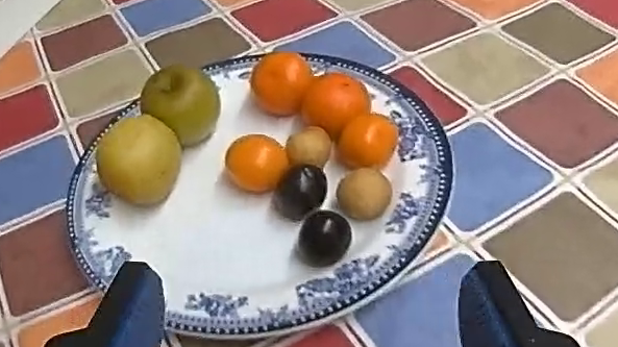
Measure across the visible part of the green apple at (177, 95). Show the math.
True size ~ 5.0 cm
Edges: (152, 75), (215, 126)
Apparent size = sqrt((215 - 152)**2 + (126 - 75)**2) = 81 px
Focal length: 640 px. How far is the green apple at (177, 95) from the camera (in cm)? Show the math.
Distance = focal length * true size / apparent size = 640 * 5.0 / 81 = 39.5 cm
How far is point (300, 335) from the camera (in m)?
0.284
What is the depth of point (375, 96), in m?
0.400
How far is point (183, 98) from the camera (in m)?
0.370
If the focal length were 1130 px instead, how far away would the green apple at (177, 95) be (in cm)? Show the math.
Distance = focal length * true size / apparent size = 1130 * 5.0 / 81 = 69.8 cm
